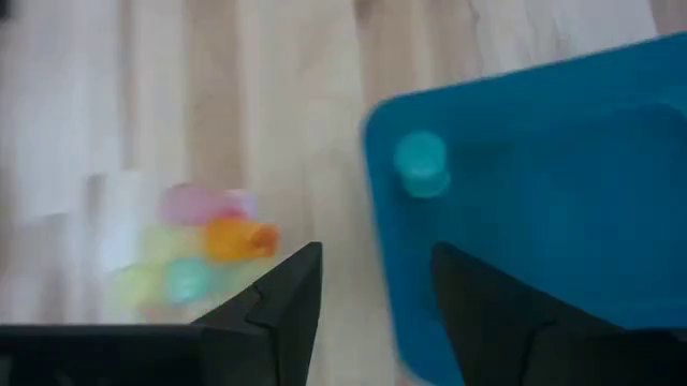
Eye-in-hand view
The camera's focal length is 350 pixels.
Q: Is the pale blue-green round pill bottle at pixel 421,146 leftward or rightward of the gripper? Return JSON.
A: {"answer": "right"}
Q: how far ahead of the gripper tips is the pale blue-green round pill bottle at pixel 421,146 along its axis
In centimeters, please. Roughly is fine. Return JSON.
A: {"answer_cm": 6}
